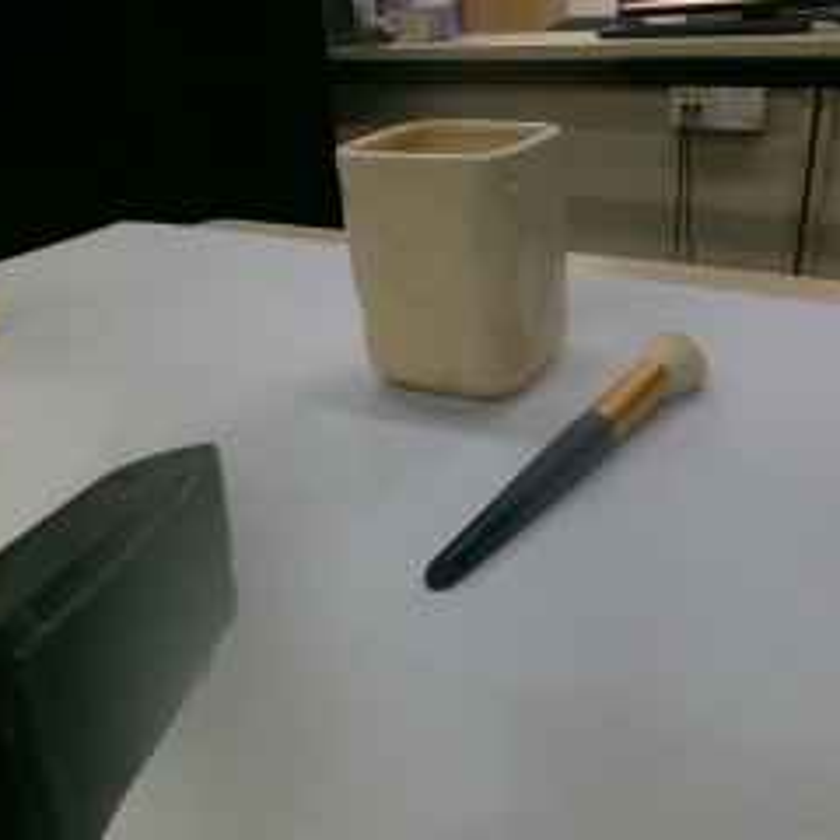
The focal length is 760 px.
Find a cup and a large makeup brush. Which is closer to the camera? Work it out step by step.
Cup: pixel (453, 183), depth ≈ 29.3 cm
Large makeup brush: pixel (670, 376), depth ≈ 32.8 cm
Comparison: 29.3 < 32.8
Closer: cup
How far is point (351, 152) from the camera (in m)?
0.31
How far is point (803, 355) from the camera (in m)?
0.37
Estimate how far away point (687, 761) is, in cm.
18.3
